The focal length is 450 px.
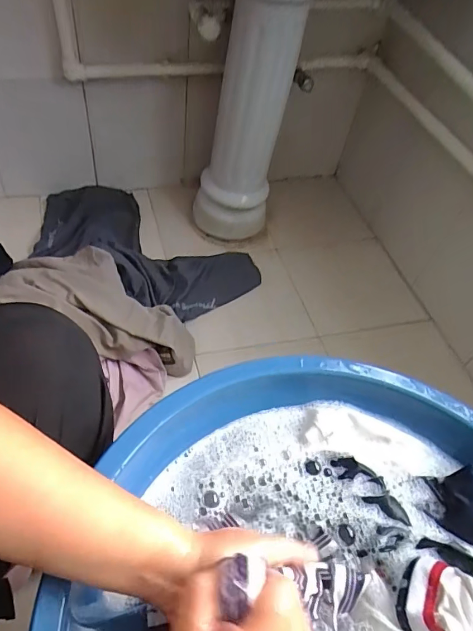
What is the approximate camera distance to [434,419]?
49.2 cm

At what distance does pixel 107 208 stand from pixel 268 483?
96.8cm

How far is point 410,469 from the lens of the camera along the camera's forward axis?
0.466 m

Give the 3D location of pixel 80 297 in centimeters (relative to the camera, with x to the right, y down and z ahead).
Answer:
(-31.9, -3.5, 89.5)

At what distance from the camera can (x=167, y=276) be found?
1.085 m

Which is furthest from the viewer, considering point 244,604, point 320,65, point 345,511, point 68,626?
point 320,65

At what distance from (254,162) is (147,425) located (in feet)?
2.854

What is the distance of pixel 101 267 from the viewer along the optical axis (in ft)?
3.115

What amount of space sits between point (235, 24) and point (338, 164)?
2.203 ft

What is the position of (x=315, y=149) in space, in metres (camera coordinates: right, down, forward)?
(0.239, -0.506, 1.482)

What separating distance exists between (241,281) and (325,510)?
0.746 meters

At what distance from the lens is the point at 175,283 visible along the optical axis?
107.0cm

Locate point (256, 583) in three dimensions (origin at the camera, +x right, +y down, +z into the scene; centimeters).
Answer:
(1.2, 15.7, 24.9)

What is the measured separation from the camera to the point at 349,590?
389 millimetres

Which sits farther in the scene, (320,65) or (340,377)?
(320,65)

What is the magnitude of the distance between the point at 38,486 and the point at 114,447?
0.113 metres

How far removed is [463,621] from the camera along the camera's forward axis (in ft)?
1.189

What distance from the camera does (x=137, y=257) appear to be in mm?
1115

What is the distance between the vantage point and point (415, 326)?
1.131m

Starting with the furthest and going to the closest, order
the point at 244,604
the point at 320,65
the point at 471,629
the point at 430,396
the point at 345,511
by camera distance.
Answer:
1. the point at 320,65
2. the point at 430,396
3. the point at 345,511
4. the point at 471,629
5. the point at 244,604

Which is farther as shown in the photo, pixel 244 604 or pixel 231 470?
pixel 231 470

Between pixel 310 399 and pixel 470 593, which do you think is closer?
pixel 470 593

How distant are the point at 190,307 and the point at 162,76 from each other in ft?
1.794
